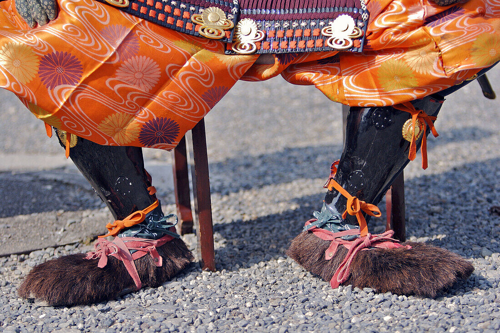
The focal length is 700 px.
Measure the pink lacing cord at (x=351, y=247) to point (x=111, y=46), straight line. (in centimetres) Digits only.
46.1
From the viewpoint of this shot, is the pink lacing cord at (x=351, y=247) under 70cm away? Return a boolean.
False
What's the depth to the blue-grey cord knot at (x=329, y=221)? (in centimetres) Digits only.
109.1
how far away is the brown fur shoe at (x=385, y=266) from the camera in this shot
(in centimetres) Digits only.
102.8
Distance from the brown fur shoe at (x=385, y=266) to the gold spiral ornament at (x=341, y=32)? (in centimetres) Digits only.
34.6
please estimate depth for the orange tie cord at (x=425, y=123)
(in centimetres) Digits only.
103.6
